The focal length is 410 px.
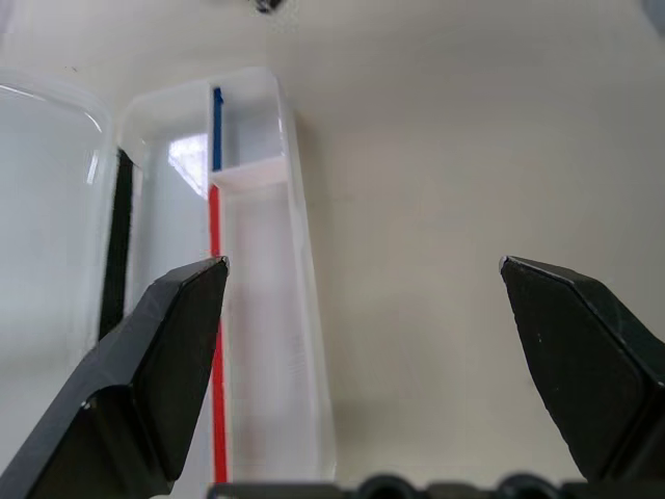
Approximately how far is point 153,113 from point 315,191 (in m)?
0.107

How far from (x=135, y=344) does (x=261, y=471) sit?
10.4 centimetres

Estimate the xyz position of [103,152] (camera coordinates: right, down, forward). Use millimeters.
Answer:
(-116, -50, 207)

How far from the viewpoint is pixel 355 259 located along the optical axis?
17.5cm

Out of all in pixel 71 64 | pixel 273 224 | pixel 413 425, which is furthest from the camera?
pixel 71 64

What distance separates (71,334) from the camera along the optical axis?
16.2 cm

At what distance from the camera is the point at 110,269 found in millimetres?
179

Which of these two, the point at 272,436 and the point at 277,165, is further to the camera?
the point at 277,165

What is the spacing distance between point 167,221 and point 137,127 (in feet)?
0.212

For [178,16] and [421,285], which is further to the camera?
[178,16]

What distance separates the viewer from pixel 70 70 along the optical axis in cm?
25.5

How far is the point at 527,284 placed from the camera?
93 millimetres

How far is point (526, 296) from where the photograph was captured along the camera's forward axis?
9.4 cm

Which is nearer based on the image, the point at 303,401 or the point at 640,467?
the point at 640,467

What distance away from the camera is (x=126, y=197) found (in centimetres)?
19.8

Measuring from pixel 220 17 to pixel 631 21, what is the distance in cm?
23.1

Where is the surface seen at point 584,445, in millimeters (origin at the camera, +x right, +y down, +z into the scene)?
(46, 35, 73)

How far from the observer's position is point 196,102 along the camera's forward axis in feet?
0.733

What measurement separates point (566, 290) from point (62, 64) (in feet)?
1.014

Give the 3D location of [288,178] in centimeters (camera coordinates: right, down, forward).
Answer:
(-2.0, -3.4, 19.3)

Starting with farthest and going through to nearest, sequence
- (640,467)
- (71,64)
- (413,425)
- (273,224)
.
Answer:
(71,64) > (273,224) > (413,425) > (640,467)

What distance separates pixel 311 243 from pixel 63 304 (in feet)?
0.342

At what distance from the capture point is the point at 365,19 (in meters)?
0.236
